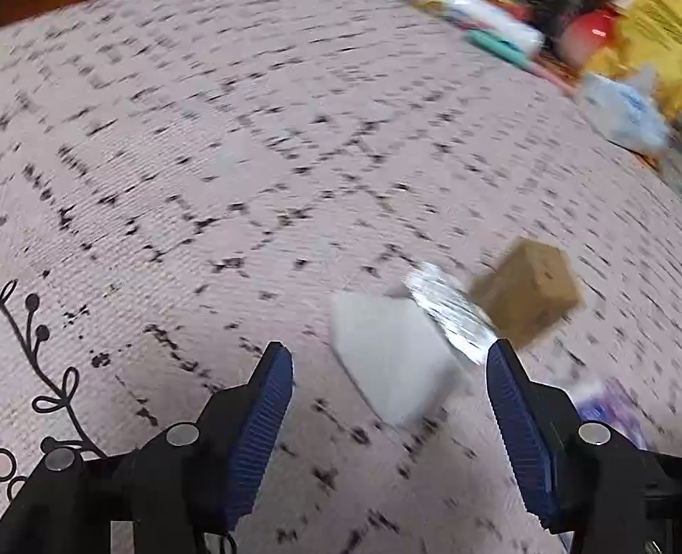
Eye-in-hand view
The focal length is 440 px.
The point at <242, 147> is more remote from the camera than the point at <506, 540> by 7.6 cm.
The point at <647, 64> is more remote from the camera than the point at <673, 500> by 33.4 cm.
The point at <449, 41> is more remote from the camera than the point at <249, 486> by 35.6 cm.
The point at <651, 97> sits 44.1 cm from the camera.
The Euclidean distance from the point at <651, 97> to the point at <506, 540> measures 57.0 cm.
